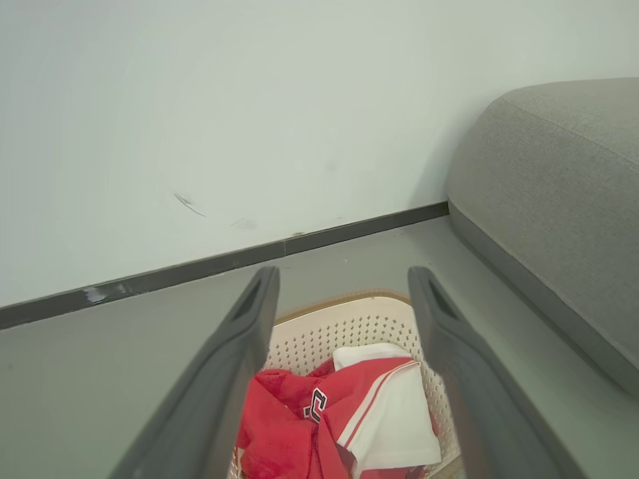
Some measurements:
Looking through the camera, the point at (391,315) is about 46.2 cm away.
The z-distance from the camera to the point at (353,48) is 47.7 cm.
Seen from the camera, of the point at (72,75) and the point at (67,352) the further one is the point at (67,352).
